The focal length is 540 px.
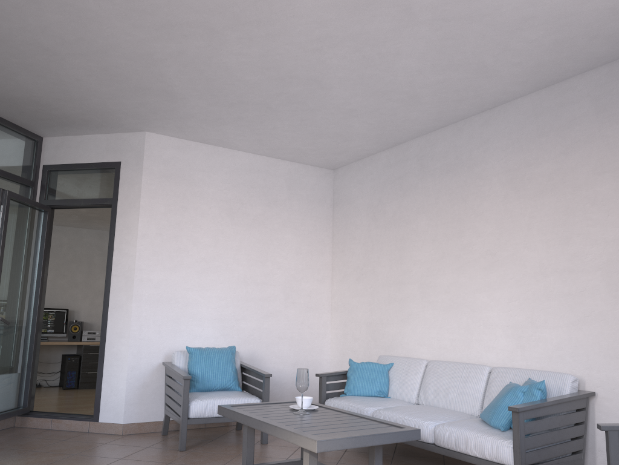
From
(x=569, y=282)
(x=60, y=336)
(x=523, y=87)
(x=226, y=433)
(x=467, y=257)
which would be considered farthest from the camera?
(x=60, y=336)

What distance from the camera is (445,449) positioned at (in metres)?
3.58

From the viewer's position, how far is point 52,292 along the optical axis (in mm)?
9111

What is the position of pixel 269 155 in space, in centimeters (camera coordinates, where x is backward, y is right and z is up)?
(-606, -45, 86)

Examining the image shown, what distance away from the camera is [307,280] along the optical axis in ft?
20.2

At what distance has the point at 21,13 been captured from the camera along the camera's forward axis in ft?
10.9

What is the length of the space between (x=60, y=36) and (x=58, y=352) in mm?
6900

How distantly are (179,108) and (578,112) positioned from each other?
3239 millimetres

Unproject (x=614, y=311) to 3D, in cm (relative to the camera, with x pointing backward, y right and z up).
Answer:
(-355, 202, -52)

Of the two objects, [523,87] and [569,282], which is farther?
[523,87]

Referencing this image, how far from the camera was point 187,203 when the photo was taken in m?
5.51

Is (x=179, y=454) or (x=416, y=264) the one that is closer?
(x=179, y=454)

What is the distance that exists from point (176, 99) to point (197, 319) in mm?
2176

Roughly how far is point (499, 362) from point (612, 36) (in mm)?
2465

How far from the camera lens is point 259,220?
19.5ft

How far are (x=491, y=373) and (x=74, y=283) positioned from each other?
7.59 m

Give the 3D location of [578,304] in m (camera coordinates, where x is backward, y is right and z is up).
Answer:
(-3.76, 1.89, -0.51)

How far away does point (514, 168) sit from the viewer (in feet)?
14.2

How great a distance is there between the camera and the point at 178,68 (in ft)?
13.1

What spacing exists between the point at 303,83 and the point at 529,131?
6.00 feet

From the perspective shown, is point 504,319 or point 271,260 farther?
point 271,260

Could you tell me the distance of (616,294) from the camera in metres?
3.54

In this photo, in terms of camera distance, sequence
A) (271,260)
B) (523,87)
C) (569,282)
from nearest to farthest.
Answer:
(569,282) < (523,87) < (271,260)
